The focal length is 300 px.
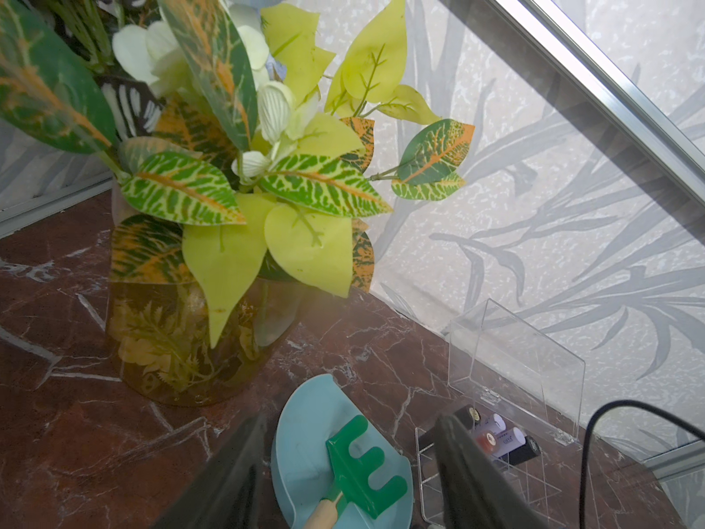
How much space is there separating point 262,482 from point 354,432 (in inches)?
3.46

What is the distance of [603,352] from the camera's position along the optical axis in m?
0.57

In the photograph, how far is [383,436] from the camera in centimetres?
33.4

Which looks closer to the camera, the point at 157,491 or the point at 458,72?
the point at 157,491

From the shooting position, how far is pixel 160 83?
4.33 inches

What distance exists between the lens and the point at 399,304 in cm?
56.2

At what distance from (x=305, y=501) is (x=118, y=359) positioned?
0.598 feet

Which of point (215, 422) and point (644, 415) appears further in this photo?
point (644, 415)

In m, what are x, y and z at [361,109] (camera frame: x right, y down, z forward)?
(0.008, -0.121, 0.246)

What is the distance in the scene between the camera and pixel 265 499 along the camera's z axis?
233 millimetres

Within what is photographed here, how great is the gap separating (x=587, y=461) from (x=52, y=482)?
733mm

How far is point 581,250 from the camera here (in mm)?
477

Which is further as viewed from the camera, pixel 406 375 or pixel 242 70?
pixel 406 375

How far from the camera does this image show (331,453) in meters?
0.28

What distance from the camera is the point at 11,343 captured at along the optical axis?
210 millimetres

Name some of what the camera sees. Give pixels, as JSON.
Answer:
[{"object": "wooden handle", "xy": [323, 515]}]

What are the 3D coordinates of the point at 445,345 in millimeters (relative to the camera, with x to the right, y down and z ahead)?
(165, 134, 530)

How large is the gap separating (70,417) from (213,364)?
0.307 feet
